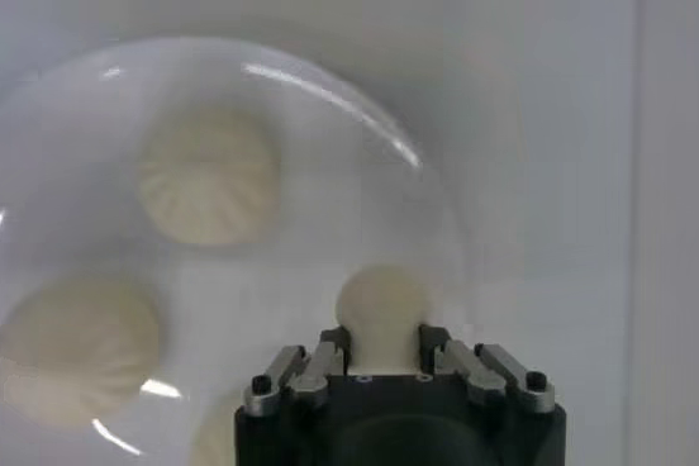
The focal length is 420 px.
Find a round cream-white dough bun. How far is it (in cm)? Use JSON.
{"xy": [76, 342], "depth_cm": 22.5}
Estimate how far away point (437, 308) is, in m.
0.285
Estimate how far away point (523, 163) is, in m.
0.310
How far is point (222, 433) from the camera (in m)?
0.265
